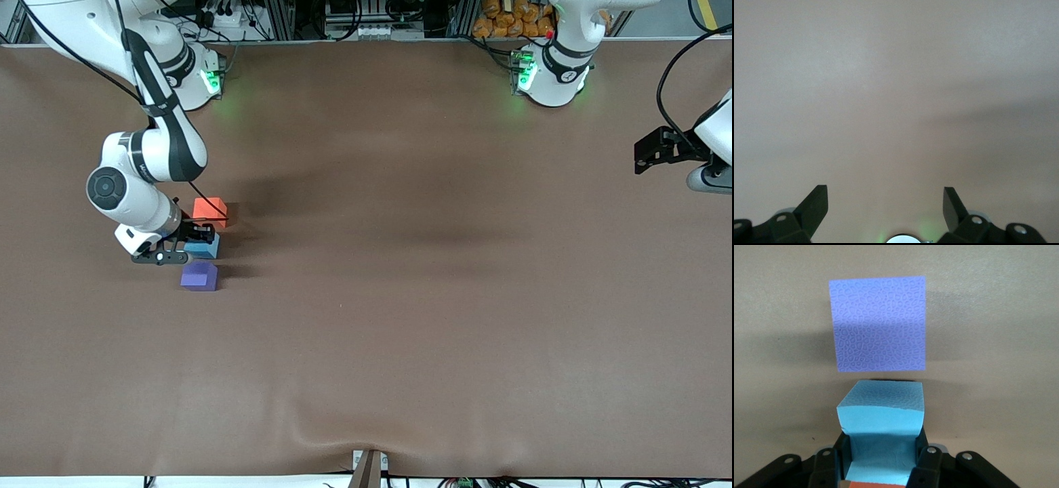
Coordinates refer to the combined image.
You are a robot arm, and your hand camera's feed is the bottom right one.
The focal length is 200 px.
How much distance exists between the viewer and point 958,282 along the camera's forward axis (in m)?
0.171

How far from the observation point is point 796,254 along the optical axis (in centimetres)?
17.1

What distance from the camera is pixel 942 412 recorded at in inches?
7.94

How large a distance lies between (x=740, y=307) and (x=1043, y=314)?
0.920 feet

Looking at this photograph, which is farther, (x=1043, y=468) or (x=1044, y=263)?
(x=1043, y=468)

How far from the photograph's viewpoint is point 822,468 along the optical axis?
0.337 ft

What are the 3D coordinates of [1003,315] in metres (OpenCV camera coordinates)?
(0.096, -0.047, 0.176)

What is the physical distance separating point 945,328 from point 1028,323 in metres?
0.075

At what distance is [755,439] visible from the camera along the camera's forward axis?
220 mm

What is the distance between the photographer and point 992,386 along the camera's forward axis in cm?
19.2

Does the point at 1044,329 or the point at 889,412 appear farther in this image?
the point at 1044,329

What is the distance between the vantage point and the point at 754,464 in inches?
8.99

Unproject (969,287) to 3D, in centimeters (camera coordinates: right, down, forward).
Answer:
(6.3, -7.0, 17.2)

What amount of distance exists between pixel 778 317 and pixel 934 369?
0.518ft

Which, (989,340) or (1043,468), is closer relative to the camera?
(989,340)

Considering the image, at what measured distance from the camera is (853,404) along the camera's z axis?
136mm

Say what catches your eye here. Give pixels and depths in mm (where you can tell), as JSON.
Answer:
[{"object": "purple block", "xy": [880, 324], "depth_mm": 132}, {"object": "orange block", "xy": [875, 484]}]

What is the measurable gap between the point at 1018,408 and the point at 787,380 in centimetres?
23.7
